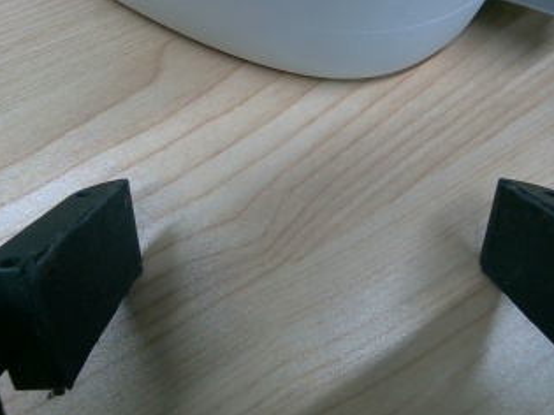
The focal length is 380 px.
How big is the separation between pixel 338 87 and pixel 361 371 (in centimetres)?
8.3

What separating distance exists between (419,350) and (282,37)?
91mm

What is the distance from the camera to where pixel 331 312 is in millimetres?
93

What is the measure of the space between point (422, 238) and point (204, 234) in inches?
2.28

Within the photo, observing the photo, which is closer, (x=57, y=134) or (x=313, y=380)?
(x=313, y=380)

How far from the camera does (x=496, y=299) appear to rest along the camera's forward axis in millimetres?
94

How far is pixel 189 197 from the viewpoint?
10.6 centimetres

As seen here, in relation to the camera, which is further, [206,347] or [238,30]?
[238,30]

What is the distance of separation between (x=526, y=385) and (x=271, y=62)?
10.9 cm

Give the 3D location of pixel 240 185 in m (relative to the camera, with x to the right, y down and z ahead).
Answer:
(-0.010, -0.006, 0.107)

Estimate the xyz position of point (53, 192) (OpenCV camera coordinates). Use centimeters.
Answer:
(-6.2, -0.4, 10.7)

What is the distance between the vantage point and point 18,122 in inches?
4.59

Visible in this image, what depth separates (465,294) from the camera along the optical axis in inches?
3.72

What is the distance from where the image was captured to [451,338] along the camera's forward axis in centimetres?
9.0

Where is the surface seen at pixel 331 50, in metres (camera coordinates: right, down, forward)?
(0.016, -0.045, 0.109)

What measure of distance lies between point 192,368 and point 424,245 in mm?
66

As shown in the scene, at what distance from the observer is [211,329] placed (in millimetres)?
92

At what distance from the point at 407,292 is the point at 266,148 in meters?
0.055

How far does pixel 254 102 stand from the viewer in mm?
118

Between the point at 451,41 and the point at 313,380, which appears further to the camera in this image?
the point at 451,41

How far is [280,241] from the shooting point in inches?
3.97
